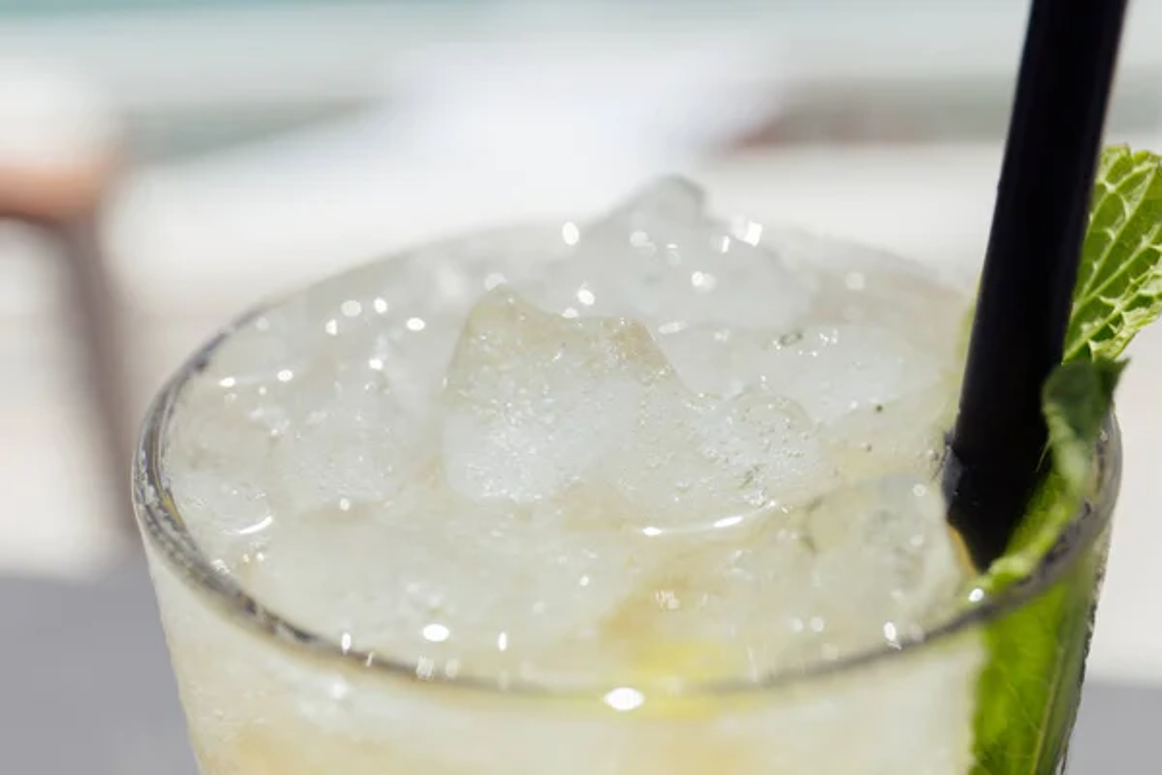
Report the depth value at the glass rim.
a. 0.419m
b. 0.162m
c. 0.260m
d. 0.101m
b

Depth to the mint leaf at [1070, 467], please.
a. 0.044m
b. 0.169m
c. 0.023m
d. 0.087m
b

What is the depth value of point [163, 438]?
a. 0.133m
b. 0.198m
b

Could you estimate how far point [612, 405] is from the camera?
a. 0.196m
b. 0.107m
a

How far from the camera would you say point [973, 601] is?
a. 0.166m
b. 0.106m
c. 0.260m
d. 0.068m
a

